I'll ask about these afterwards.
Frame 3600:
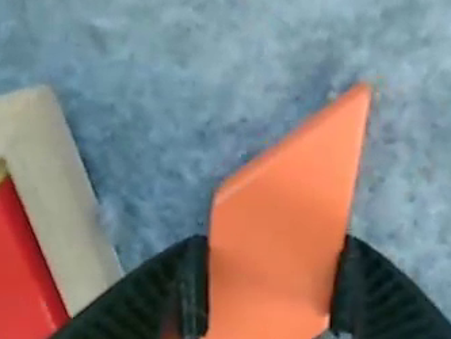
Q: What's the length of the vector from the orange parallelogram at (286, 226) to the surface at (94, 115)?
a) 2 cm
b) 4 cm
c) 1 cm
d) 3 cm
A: b
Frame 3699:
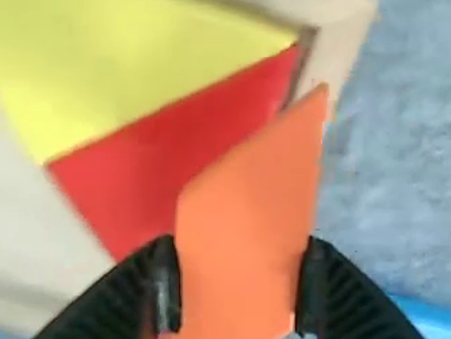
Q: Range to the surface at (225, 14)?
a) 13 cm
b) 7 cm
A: a
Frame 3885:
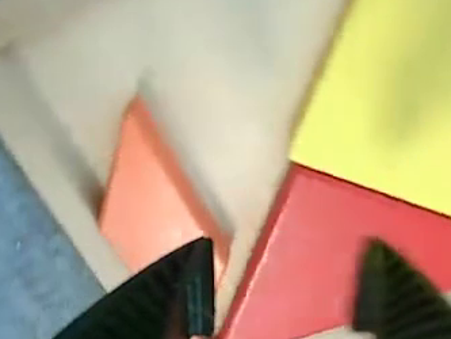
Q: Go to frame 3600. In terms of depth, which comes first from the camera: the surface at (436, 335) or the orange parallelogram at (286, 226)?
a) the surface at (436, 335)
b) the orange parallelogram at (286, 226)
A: a
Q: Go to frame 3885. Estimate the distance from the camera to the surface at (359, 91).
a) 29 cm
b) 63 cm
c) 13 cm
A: c
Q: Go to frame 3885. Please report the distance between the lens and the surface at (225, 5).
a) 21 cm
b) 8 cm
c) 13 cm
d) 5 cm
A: c
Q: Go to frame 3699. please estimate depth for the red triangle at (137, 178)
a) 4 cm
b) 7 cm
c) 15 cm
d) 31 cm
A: c
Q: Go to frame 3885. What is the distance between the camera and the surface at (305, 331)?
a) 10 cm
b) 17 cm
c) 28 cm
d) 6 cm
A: b
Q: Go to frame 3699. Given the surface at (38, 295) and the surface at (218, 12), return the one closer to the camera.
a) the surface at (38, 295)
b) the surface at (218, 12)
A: b
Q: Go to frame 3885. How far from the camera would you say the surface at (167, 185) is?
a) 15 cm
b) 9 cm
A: a
